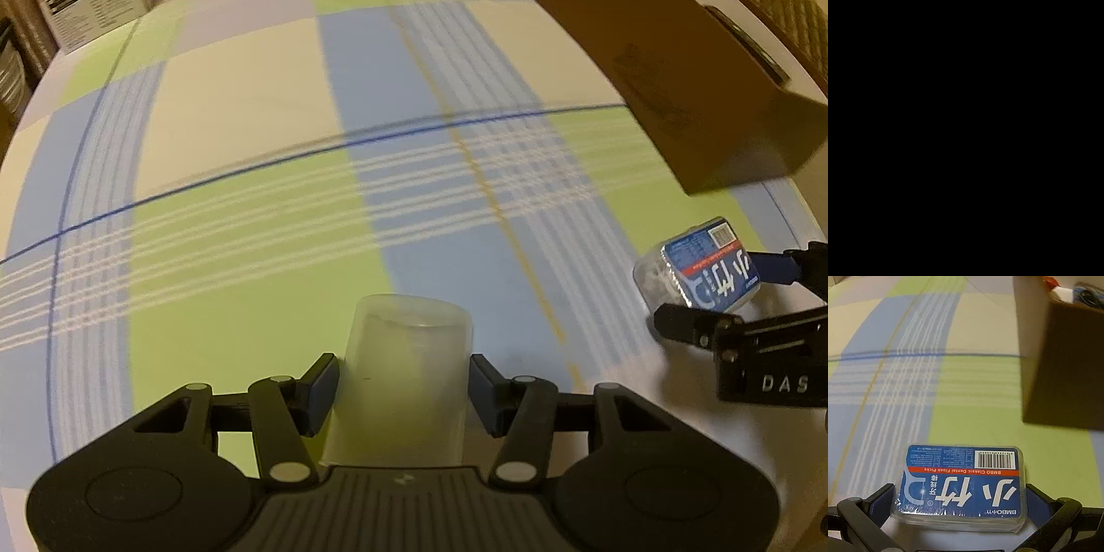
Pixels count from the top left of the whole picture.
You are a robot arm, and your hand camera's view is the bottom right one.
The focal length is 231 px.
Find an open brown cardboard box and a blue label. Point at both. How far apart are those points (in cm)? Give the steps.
Open brown cardboard box: pixel (1098, 367), depth ≈ 12.7 cm
Blue label: pixel (962, 487), depth ≈ 12.5 cm
Offset in the image plane ≈ 11.5 cm
Depth offset = 12.7 − 12.5 = 0.2 cm
Straight-line distance = √(offset in the image plane² + depth offset²) = √(11.5² + 0.2²) = 11.5 cm
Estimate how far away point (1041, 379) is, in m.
0.147
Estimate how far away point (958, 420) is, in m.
0.202
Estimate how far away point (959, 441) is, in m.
0.191
